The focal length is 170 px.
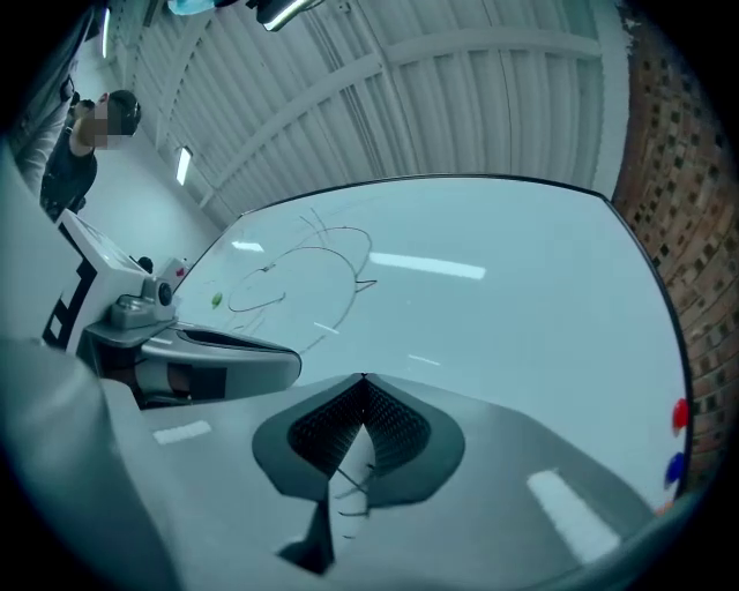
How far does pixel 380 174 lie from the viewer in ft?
4.650

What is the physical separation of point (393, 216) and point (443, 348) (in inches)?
8.27

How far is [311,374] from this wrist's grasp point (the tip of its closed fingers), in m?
0.067

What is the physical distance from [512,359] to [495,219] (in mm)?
182

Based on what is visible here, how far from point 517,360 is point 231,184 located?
3518mm

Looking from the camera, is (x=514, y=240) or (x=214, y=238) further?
(x=214, y=238)

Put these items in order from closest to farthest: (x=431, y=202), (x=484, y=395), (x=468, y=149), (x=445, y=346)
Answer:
(x=484, y=395) → (x=445, y=346) → (x=431, y=202) → (x=468, y=149)

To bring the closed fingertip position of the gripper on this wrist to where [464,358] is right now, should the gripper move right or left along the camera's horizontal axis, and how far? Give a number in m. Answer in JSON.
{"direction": "right", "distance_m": 0.081}

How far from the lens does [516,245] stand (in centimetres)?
16.1

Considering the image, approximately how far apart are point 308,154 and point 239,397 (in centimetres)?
205.8

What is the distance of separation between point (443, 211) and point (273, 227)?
15.67 inches

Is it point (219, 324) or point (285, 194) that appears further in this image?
point (285, 194)

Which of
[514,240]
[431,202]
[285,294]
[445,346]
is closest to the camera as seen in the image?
[445,346]

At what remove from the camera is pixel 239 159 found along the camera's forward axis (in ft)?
5.452

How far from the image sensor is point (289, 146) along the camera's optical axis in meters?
1.401

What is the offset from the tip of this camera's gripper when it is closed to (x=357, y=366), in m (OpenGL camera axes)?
(-0.002, -0.010, -0.036)

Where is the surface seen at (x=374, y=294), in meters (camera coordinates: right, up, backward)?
(0.007, -0.003, -0.181)

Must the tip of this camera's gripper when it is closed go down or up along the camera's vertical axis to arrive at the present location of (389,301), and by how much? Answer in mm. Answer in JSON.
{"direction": "up", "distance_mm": 44}

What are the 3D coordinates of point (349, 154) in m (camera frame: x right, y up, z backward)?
(-0.172, 1.257, -1.337)

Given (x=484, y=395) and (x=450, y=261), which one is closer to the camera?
(x=484, y=395)

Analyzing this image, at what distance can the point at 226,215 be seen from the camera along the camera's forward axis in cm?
289.7

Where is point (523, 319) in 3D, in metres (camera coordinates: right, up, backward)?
(0.132, -0.023, -0.119)

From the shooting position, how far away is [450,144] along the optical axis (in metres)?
0.992

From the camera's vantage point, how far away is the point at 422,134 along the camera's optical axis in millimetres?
1009

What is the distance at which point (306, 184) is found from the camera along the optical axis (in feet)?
5.789

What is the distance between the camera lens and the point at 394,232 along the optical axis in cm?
23.3

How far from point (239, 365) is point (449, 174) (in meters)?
0.429
